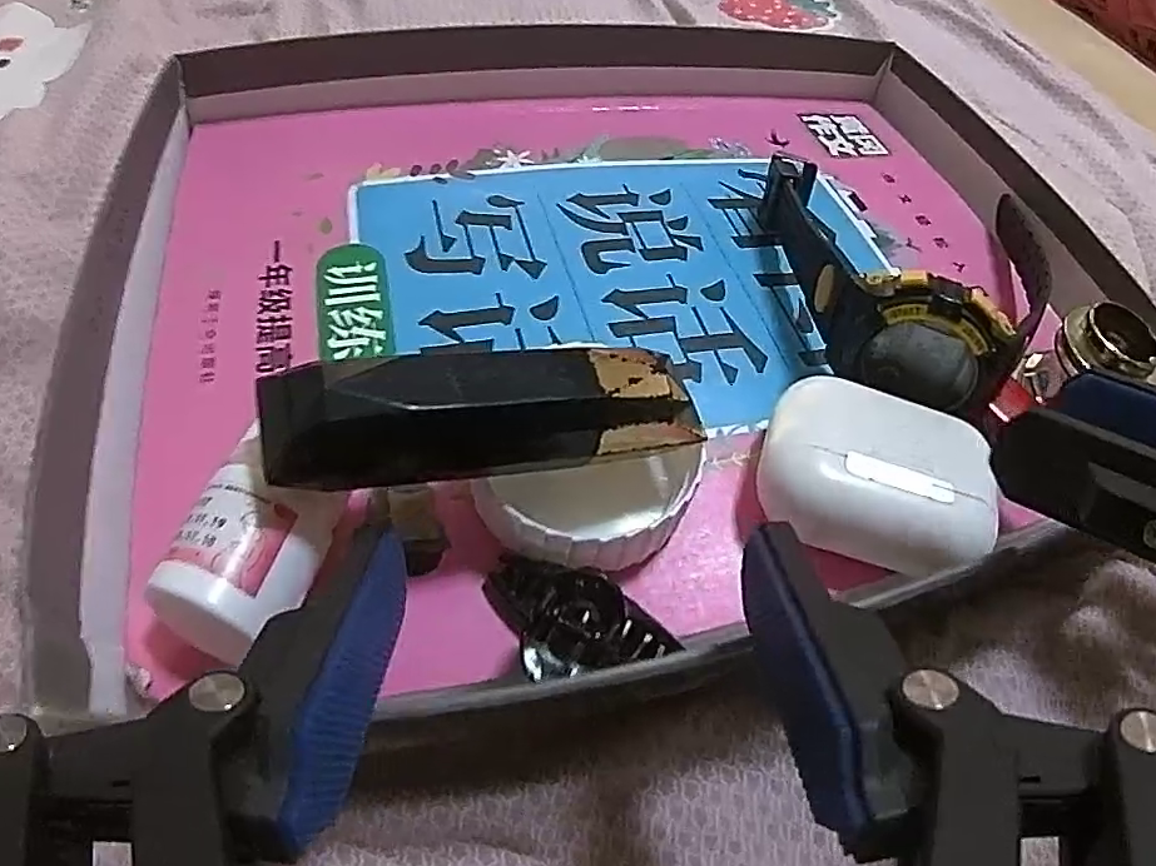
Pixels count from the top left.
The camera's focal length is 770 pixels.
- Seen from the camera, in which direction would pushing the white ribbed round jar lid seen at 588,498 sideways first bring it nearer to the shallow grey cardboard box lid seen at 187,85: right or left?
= left
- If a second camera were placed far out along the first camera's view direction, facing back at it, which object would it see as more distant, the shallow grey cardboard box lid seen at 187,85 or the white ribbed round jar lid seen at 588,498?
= the white ribbed round jar lid
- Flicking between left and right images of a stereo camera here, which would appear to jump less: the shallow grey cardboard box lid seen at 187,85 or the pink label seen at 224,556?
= the shallow grey cardboard box lid
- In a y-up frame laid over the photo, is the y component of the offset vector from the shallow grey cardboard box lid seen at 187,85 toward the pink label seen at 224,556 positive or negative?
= negative
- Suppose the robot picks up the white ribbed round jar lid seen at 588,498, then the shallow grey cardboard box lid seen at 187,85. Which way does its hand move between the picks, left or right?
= left
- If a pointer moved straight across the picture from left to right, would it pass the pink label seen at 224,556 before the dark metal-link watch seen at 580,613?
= yes
